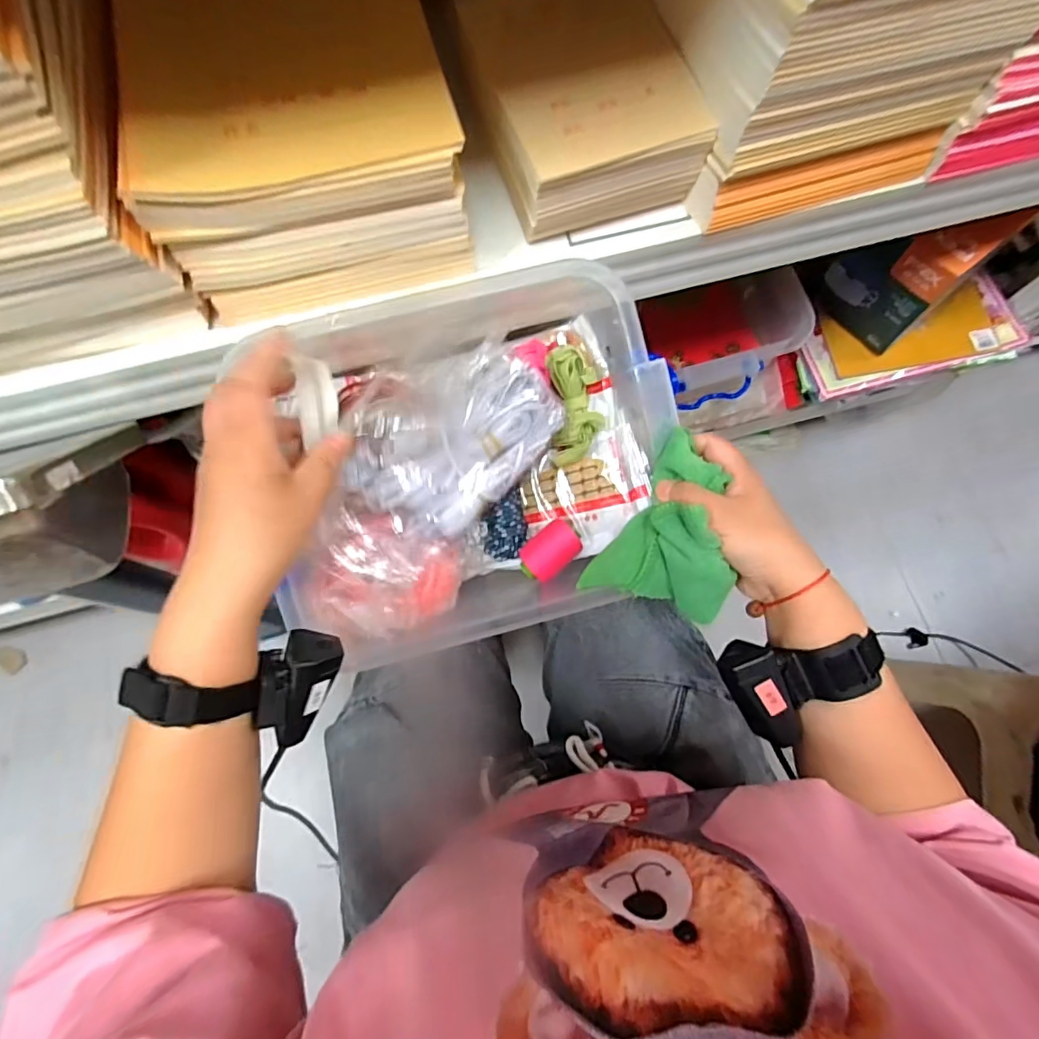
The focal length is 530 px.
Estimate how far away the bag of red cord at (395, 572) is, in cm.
41.6
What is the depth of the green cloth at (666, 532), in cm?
38.1
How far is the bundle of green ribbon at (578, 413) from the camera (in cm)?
44.1
